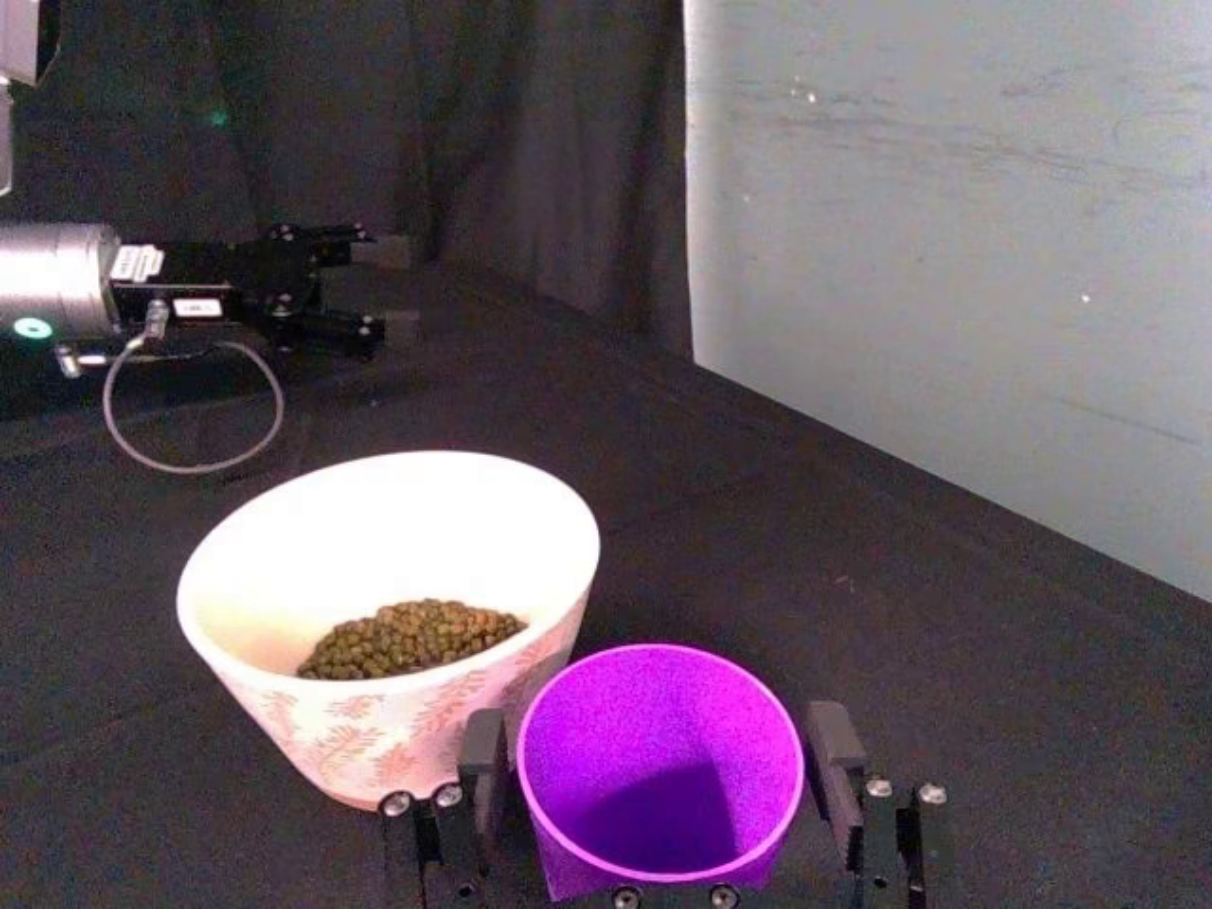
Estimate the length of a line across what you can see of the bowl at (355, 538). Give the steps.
Real span ≈ 13.0 cm
Opposite edges: (263, 728), (552, 477)
Span in the image = sqrt((552 - 263)^2 + (728 - 477)^2) = 383 px
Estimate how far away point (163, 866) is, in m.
0.226
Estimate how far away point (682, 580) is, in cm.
35.9
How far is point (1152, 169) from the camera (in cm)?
54.8
